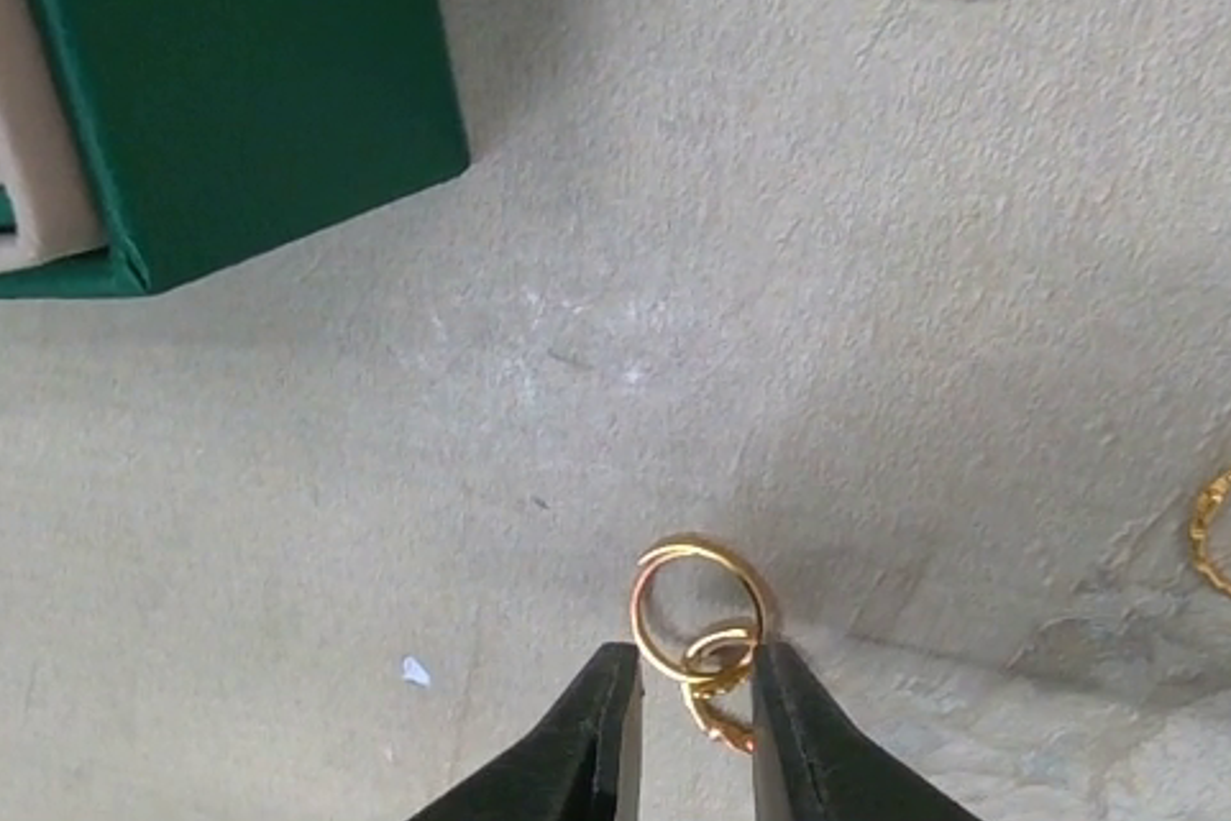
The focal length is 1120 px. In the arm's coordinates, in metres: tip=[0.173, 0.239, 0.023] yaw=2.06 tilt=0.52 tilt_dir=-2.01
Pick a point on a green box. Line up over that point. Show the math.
Green box: at (244, 31)
Where the gripper would land: (731, 605)
Gap right in the picture ≈ -0.036 m
Gap up in the picture ≈ 0.078 m
Picture right, in the arm's axes = (cos(yaw), sin(yaw)) = (cos(2.06), sin(2.06)) = (-0.470, 0.883)
Picture up, in the arm's axes = (-sin(yaw), cos(yaw)) = (-0.883, -0.470)
Move = gap right · picture right + gap up · picture up = -0.036 · (-0.470, 0.883) + 0.078 · (-0.883, -0.470) = (-0.052, -0.068) m
New position = tip + move = (0.173, 0.239) + (-0.052, -0.068) = (0.121, 0.171) m
Length of the move = √((-0.052)² + (-0.068)²) = 0.086 m
Lined up already (within 0.02 m)? 0.086 ≥ 0.02, so no
